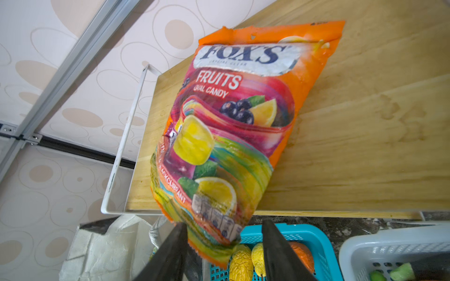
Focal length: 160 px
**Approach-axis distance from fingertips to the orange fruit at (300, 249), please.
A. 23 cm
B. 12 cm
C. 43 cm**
B

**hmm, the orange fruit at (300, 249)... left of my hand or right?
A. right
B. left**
A

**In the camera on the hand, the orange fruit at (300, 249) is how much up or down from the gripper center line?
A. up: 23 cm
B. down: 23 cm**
B

